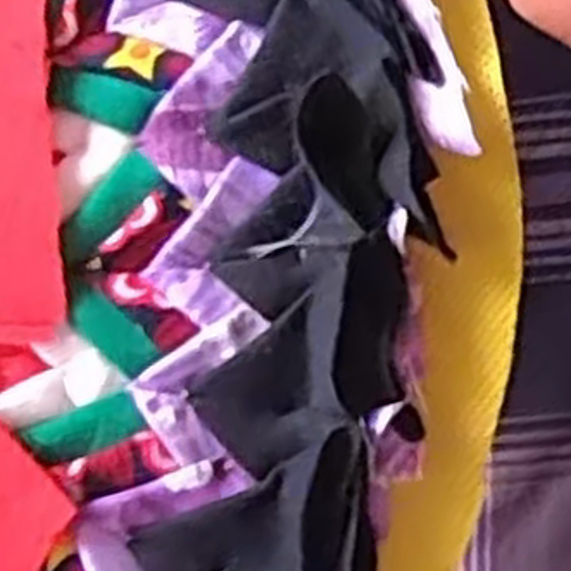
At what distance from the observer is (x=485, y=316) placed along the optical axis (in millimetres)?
186

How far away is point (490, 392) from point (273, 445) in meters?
0.034

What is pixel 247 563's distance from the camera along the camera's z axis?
0.621 ft

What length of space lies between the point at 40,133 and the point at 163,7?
0.090 feet

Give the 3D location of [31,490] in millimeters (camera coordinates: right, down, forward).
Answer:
(-38, 31, 188)

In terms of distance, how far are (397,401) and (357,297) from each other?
1.8 centimetres

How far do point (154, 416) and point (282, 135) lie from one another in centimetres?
4.7

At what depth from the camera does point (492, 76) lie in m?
0.180

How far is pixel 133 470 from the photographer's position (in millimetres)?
189

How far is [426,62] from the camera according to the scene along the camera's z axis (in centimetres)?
17.9

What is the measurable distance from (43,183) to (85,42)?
0.023m

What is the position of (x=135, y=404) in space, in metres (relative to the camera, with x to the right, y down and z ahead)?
(-0.023, 0.018, 0.192)

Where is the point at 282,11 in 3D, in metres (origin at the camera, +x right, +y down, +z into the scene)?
(-0.001, -0.041, 0.185)

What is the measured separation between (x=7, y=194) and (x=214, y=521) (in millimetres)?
60

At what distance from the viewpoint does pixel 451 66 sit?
0.179 metres

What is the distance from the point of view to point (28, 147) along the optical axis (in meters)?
0.194

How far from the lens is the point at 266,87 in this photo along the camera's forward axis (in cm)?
18.5

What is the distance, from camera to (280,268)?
0.614 ft
